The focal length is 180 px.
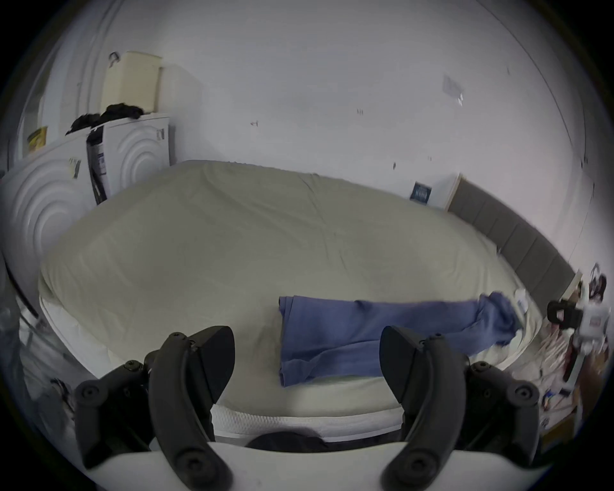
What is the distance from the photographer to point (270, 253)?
0.381 metres

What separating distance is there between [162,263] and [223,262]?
133 millimetres

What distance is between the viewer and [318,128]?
98.3cm

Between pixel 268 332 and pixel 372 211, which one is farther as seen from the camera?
pixel 372 211

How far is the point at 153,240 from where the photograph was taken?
0.327 metres

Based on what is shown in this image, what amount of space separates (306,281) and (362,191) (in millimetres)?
779

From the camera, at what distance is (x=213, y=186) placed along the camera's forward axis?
2.039 ft

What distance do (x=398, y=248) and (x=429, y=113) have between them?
1.159m

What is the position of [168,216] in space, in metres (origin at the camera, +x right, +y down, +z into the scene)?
(-0.391, -0.082, 0.410)

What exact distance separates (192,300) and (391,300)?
1.219ft

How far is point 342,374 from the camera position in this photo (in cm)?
20.7

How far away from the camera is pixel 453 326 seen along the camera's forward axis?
28.7cm

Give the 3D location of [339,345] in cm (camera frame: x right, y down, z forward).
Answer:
(4.9, 14.8, 24.4)

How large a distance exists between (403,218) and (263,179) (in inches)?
25.83

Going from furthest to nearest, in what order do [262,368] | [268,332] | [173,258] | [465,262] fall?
[465,262] > [173,258] > [268,332] > [262,368]

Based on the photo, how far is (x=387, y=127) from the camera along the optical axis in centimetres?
96.2

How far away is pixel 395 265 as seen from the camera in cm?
43.7

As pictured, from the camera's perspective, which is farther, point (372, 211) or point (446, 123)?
point (446, 123)

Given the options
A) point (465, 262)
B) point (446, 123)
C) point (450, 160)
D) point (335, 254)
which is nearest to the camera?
point (335, 254)

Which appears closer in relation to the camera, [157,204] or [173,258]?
[173,258]

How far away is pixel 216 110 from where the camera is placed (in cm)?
87.6

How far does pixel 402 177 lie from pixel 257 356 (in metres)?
1.391

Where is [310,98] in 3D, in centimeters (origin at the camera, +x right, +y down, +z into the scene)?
(1.9, -90.1, 87.1)
